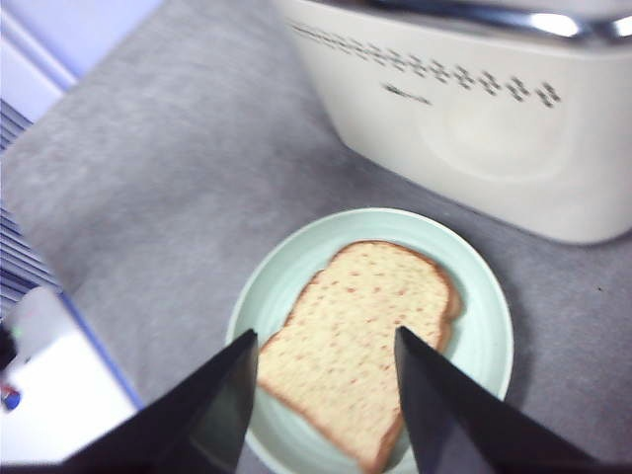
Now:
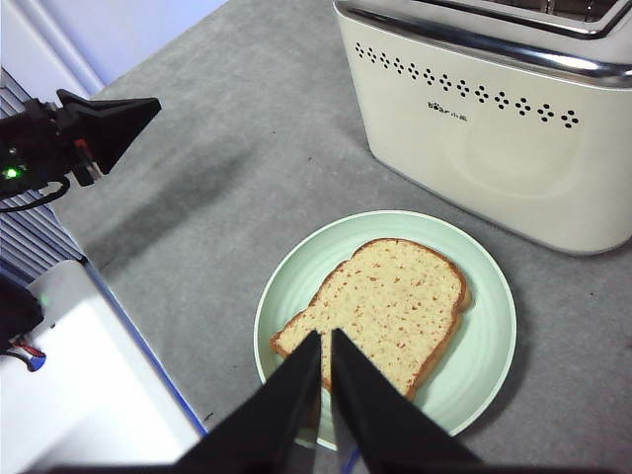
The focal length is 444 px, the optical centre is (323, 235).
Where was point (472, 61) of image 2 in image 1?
[421, 34]
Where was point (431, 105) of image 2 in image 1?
[387, 88]
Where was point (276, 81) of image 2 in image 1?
[240, 66]
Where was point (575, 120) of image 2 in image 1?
[555, 97]
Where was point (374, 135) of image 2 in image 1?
[340, 123]
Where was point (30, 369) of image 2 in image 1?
[7, 409]
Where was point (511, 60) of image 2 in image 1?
[468, 27]
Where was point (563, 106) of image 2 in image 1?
[537, 81]
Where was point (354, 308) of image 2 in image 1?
[331, 326]
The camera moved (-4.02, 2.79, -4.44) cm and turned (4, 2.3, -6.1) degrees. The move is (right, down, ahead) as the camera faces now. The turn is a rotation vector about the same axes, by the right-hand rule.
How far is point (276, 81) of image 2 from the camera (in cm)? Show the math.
Match in image 1: (240, 66)
Lens distortion: small
Without the rotation = (240, 66) rotated by (-4, -2.3, 6.1) degrees = (240, 91)
Disparity in x = 240 - 276 = -36 px
Pixels from centre = 240 - 323 = -83 px
Depth = (focal length × move right - pixels from centre × move ahead) / disparity = (444 × (-4.02) - (-83) × (-4.44)) / (-36) = (-1784.88 - 368.52) / (-36) = -2153.4 / (-36) = 59.8 cm
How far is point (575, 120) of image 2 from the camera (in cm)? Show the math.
Match in image 1: (555, 97)
Lens distortion: small
Without the rotation = (555, 97) rotated by (-4, -2.3, 6.1) degrees = (540, 156)
Disparity in y = 156 - 120 = 36 px
Pixels from centre = 156 - 235 = -79 px
Depth = (focal length × move down - pixels from centre × move ahead) / disparity = (444 × 2.79 - (-79) × (-4.44)) / 36 = (1238.76 - 350.76) / 36 = 888 / 36 = 24.7 cm
